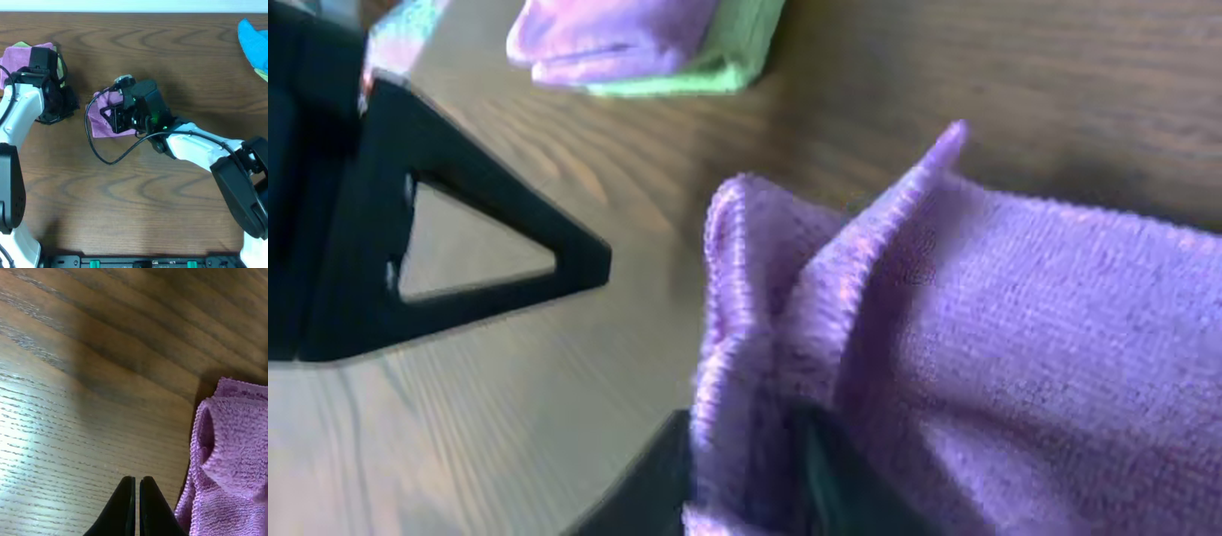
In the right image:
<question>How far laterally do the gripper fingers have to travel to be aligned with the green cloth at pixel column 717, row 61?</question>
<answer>Left: 12 mm</answer>
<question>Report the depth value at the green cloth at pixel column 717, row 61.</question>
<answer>229 mm</answer>
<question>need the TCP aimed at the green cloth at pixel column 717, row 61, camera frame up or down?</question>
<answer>Up</answer>
